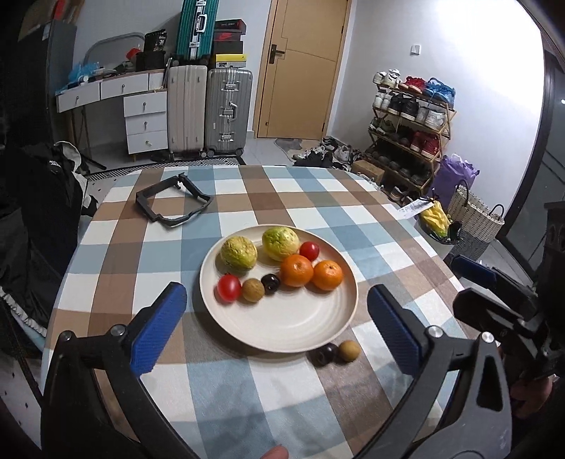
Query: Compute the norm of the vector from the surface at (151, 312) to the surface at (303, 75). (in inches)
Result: 99.6 inches
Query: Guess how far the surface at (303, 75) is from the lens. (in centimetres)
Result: 197.7 centimetres
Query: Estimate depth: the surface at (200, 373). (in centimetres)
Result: 17.0 centimetres
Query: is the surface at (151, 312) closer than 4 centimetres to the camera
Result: No
